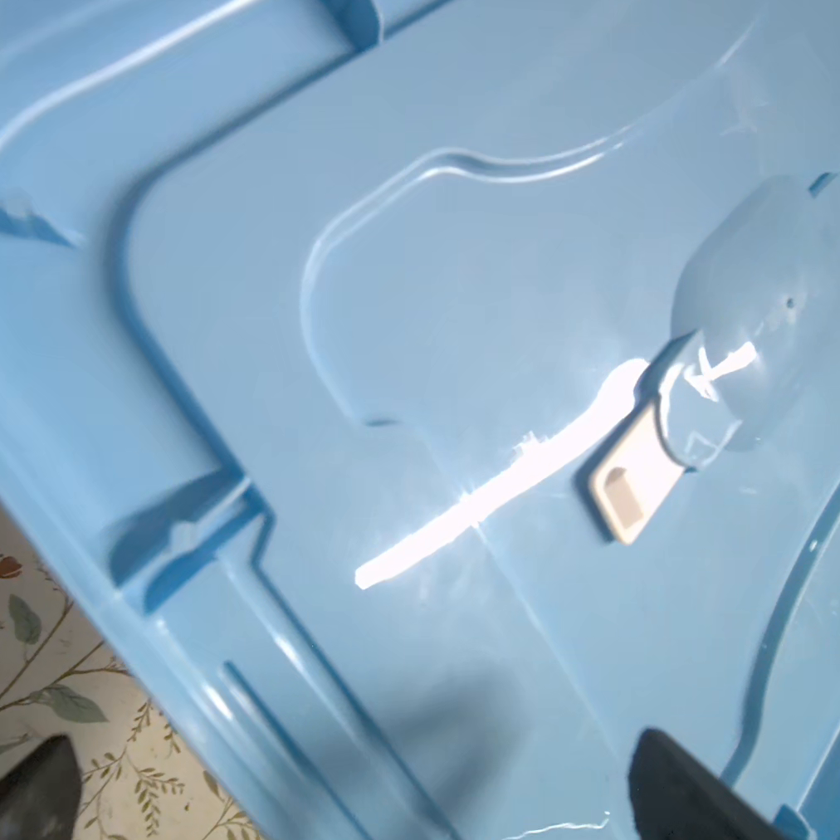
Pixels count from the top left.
How far is the blue lid from my fingertips?
a) 7.9 centimetres
b) 1.6 centimetres
c) 3.6 centimetres
Answer: a)
